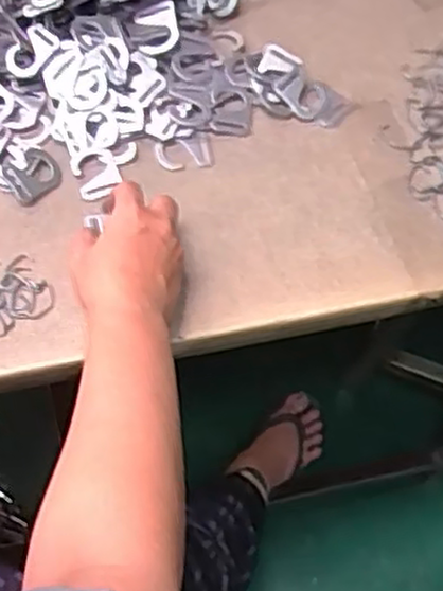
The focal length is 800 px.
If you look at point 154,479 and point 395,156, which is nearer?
point 154,479

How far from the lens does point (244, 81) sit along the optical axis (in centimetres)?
68.8

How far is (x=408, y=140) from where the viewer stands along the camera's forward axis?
26.91 inches

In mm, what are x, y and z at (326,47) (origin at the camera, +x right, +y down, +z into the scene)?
(90, -214, 731)

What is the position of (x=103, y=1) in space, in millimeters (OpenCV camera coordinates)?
(-96, -235, 662)

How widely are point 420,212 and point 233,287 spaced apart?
6.52 inches

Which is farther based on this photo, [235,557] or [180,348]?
[235,557]

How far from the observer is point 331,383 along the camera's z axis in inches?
56.21

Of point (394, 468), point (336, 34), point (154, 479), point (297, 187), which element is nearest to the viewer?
point (154, 479)

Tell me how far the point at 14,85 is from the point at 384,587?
0.998 metres

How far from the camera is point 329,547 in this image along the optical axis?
4.285ft

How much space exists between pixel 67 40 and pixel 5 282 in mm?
214

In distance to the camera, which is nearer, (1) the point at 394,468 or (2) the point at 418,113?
(2) the point at 418,113

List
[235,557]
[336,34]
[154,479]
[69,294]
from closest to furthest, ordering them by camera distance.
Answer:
[154,479], [69,294], [336,34], [235,557]

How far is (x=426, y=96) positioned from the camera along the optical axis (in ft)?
2.341

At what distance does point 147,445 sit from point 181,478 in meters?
0.024

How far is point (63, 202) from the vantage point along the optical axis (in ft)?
2.033

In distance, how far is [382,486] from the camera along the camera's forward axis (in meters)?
1.351

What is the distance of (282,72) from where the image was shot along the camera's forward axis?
2.257ft

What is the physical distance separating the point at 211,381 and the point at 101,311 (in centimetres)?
95.6

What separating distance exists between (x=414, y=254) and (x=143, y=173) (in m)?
0.218

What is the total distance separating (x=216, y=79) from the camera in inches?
27.10

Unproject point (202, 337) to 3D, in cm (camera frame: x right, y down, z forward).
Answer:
(-1.4, 3.1, 58.1)
